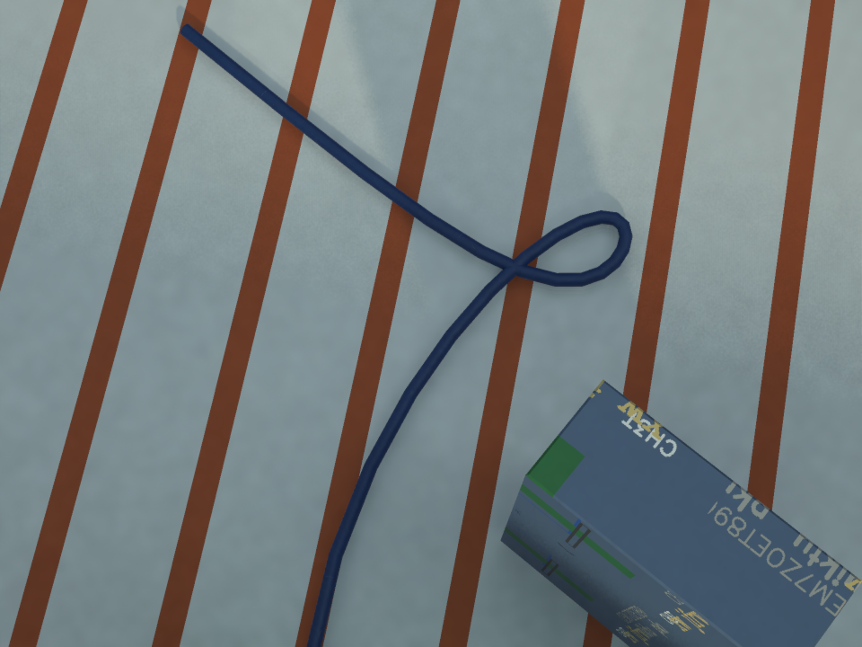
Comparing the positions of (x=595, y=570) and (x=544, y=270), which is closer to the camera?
(x=595, y=570)

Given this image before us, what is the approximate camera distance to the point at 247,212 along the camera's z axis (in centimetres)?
59.9

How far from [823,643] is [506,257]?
216 millimetres

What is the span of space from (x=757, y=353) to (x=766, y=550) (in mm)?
213

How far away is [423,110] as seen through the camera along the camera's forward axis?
612 millimetres

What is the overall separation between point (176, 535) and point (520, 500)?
19.3 cm

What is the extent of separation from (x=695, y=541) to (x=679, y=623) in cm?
4.3

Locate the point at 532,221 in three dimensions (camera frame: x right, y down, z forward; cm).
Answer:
(4.7, -4.7, 59.6)

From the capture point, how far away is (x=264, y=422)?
57.2 centimetres

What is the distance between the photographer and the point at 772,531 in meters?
0.379

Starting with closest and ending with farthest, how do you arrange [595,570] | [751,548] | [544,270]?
[751,548]
[595,570]
[544,270]

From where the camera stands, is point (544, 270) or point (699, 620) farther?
point (544, 270)

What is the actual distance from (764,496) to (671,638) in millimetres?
136

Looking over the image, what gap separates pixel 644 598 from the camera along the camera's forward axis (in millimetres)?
417

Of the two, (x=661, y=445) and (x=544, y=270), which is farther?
(x=544, y=270)

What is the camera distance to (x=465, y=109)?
612 mm

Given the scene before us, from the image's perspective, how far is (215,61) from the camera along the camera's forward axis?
24.29 inches

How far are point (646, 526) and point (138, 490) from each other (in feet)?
0.874

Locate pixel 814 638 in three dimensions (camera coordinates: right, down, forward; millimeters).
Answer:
(111, 91, 371)

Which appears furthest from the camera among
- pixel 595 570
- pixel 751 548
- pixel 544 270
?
pixel 544 270

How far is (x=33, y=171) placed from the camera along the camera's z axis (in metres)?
0.606

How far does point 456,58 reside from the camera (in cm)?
62.0

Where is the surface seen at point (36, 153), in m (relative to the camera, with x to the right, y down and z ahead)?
(-0.187, -0.081, 0.608)
